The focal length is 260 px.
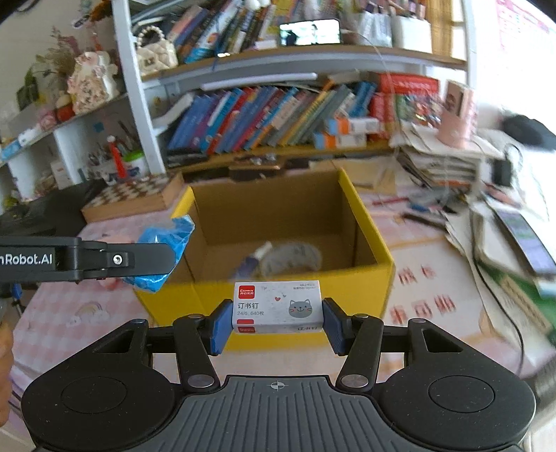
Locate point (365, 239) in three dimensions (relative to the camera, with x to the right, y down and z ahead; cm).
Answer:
(9.5, 1.4, 27.5)

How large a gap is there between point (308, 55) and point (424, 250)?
60.1 cm

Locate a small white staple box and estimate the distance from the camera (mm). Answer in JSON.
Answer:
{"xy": [277, 306], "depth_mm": 131}

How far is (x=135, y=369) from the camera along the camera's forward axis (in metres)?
0.05

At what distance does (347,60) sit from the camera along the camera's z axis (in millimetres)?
685

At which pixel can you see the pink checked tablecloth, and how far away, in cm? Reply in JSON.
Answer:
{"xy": [67, 325], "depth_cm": 31.6}

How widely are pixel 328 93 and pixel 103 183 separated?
0.76 metres

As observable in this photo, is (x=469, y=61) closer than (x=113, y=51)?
Yes

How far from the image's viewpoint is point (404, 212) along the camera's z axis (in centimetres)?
47.0

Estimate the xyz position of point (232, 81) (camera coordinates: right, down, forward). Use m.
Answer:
(-0.120, -0.389, 0.620)

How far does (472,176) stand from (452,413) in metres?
0.64

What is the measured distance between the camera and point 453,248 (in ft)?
1.22

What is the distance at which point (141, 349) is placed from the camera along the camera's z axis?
6.4cm

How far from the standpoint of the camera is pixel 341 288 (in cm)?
21.6

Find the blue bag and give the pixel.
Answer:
[165,241]

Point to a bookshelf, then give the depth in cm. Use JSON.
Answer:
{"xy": [278, 114], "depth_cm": 70.6}

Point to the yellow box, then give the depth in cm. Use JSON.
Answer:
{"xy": [378, 276], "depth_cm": 20.9}

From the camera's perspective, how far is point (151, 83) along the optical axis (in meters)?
0.61

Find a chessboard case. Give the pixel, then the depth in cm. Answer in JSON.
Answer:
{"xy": [134, 198], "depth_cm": 58.0}

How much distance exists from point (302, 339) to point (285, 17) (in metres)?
0.74

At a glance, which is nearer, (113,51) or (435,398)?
(435,398)

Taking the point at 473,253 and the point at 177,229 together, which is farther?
the point at 473,253

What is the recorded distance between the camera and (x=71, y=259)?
0.262 feet
